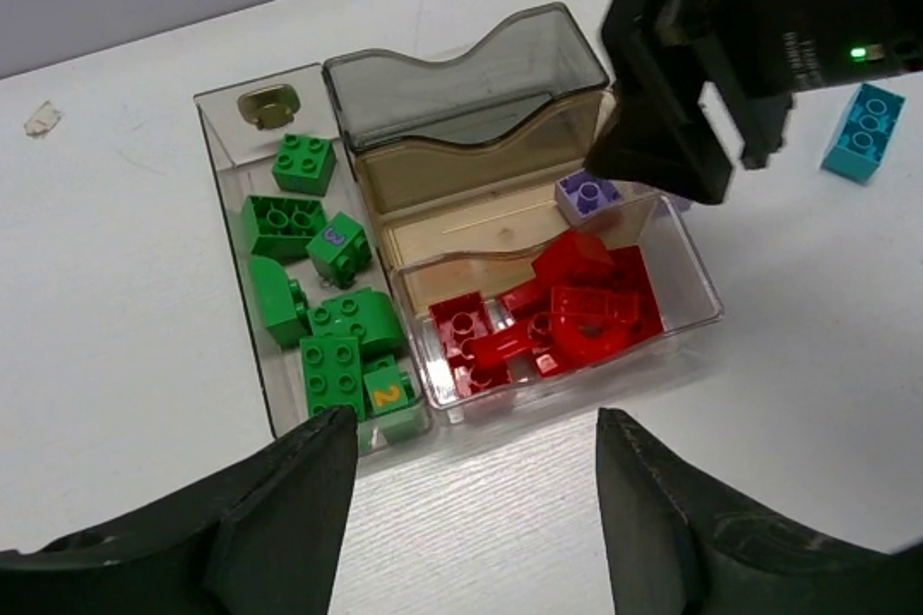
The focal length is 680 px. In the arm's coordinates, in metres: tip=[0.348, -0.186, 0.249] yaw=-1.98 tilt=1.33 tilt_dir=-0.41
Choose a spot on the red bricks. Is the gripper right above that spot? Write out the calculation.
Red bricks: at (552, 326)
Going straight down, the gripper lands at: (477, 564)
Error right in the picture ≈ 0.039 m
Error up in the picture ≈ 0.121 m
Picture right, in the arm's axes = (cos(yaw), sin(yaw)) = (cos(-1.98), sin(-1.98)) = (-0.398, -0.917)
Picture up, in the arm's axes = (-sin(yaw), cos(yaw)) = (0.917, -0.398)
Move = error right · picture right + error up · picture up = 0.039 · (-0.398, -0.917) + 0.121 · (0.917, -0.398) = (0.095, -0.084) m
Goal = tip + move = (0.348, -0.186) + (0.095, -0.084) = (0.443, -0.270) m
Distance to move = √(0.095² + (-0.084)²) = 0.127 m
Lined up (within 0.02 m)? 0.127 ≥ 0.02, so no
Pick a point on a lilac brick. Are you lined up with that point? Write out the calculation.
Lilac brick: at (586, 194)
Going straight down, the gripper lands at: (477, 564)
Error right in the picture ≈ 0.065 m
Error up in the picture ≈ 0.223 m
Picture right, in the arm's axes = (cos(yaw), sin(yaw)) = (cos(-1.98), sin(-1.98)) = (-0.398, -0.917)
Picture up, in the arm's axes = (-sin(yaw), cos(yaw)) = (0.917, -0.398)
Move = error right · picture right + error up · picture up = 0.065 · (-0.398, -0.917) + 0.223 · (0.917, -0.398) = (0.179, -0.148) m
Goal = tip + move = (0.348, -0.186) + (0.179, -0.148) = (0.527, -0.334) m
Distance to move = √(0.179² + (-0.148)²) = 0.232 m
Lined up (within 0.02 m)? 0.232 ≥ 0.02, so no
